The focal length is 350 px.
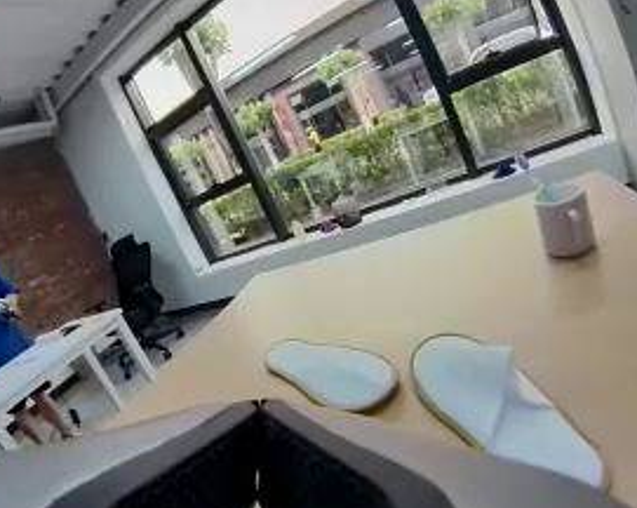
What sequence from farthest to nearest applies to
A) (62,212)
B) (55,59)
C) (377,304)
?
(62,212), (55,59), (377,304)

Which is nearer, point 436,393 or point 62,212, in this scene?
point 436,393

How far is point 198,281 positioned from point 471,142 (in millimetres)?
2631

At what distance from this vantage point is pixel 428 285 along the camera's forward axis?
0.620 m

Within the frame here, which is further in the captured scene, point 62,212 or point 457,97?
point 62,212

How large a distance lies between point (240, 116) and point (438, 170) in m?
1.633

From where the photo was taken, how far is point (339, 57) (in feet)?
7.772

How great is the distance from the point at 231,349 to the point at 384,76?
2.287 meters

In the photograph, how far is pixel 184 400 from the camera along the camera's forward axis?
0.572 m

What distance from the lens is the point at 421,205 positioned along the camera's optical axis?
89.83 inches

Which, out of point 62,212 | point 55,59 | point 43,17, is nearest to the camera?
point 43,17

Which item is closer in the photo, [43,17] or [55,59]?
[43,17]

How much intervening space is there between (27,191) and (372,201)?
327.0cm

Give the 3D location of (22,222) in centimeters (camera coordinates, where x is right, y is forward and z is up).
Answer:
(-279.6, 265.8, 26.3)

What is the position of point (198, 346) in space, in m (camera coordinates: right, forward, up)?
(-0.273, 0.778, -0.219)

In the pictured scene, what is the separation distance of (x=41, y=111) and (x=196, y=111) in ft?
5.565

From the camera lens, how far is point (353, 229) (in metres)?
2.493

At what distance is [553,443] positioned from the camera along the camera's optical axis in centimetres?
25.3

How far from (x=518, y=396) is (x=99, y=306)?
3842 millimetres

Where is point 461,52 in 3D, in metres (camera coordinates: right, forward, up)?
(0.987, 2.098, 1.308)

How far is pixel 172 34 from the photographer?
2.500 metres

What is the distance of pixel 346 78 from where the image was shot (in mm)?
2429

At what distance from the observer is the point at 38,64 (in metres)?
2.215
